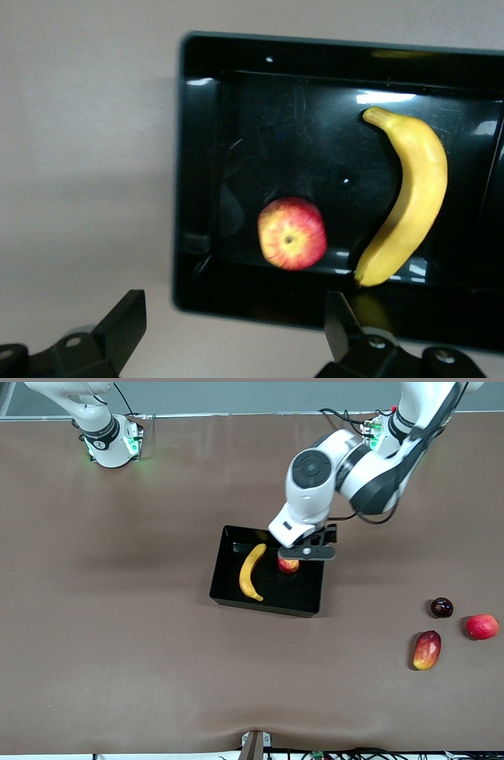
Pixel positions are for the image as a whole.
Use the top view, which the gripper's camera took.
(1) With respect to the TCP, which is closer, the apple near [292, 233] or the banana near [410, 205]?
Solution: apple
